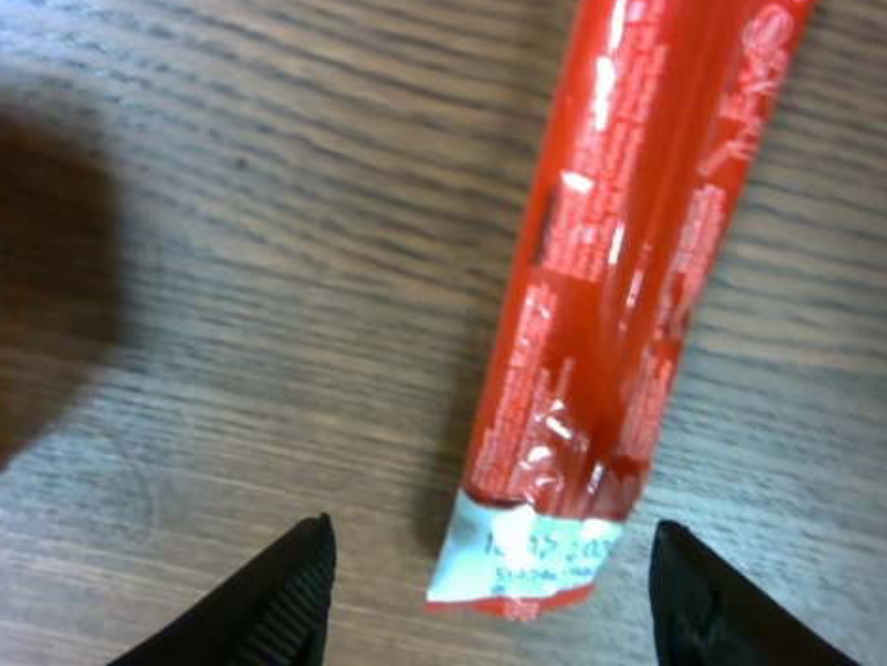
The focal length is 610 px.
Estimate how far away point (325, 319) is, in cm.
9.9
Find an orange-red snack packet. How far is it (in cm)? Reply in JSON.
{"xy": [682, 49], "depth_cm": 7.3}
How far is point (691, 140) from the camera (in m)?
0.078
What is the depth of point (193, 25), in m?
0.083
